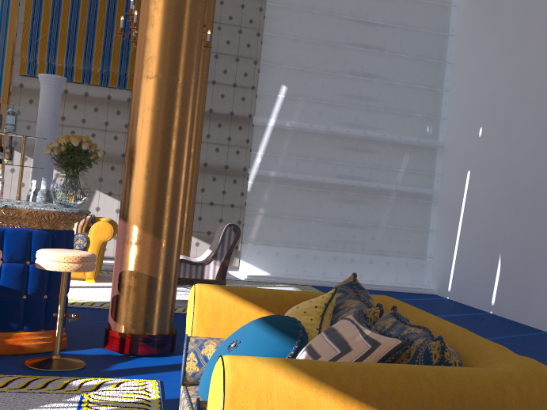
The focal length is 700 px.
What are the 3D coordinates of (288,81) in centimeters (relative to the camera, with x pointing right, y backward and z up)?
(26, -1184, 207)

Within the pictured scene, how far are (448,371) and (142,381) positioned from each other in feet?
10.3

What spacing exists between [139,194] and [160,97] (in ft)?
2.44

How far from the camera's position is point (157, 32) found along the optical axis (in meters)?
5.38

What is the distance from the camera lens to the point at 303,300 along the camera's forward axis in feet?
10.8

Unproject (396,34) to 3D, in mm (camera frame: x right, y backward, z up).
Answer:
(2145, -12185, 2983)

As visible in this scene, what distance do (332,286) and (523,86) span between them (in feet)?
14.5

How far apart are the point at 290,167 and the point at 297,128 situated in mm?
668

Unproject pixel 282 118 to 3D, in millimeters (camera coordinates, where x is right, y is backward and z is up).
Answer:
(163, -11839, 1459)

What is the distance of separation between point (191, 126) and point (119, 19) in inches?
255

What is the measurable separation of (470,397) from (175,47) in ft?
13.7

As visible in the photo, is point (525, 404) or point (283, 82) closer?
point (525, 404)

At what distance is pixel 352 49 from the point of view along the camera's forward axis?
1204cm

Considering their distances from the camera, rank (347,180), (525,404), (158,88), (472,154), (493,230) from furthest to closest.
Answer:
(347,180) > (472,154) > (493,230) > (158,88) > (525,404)

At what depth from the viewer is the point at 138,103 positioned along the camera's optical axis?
17.8 feet

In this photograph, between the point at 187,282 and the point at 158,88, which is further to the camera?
the point at 187,282

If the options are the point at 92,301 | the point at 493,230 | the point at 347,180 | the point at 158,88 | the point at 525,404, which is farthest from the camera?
the point at 347,180

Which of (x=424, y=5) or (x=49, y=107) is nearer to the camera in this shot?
(x=49, y=107)

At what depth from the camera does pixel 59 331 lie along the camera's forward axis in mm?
4896

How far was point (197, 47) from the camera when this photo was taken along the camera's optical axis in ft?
18.1

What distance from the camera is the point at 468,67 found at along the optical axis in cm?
1175

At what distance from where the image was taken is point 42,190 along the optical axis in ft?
20.8

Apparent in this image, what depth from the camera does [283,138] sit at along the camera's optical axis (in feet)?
38.9
